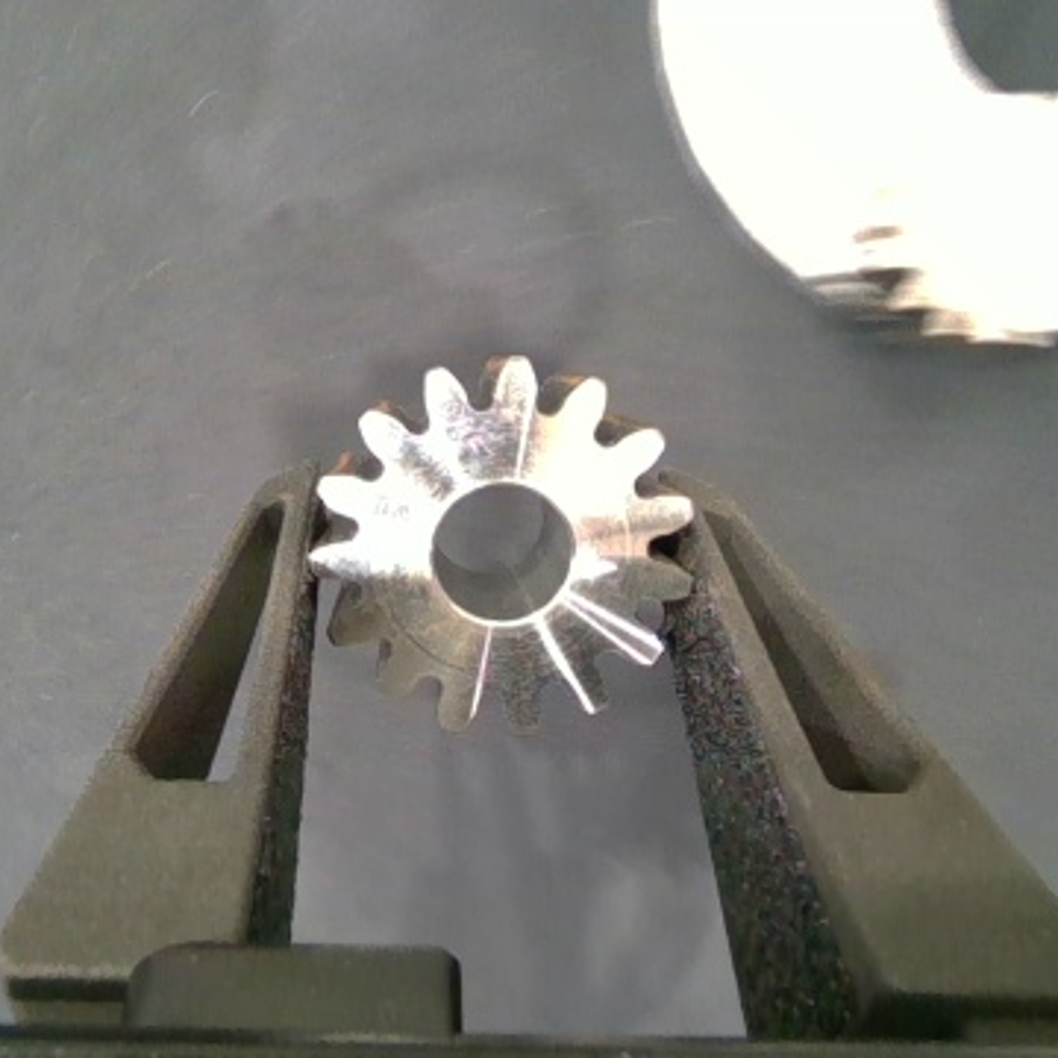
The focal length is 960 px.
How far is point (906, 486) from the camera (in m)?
0.210
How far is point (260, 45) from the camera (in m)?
0.194
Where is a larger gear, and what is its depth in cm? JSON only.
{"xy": [501, 630], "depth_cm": 10.3}
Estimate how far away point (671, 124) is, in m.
0.198
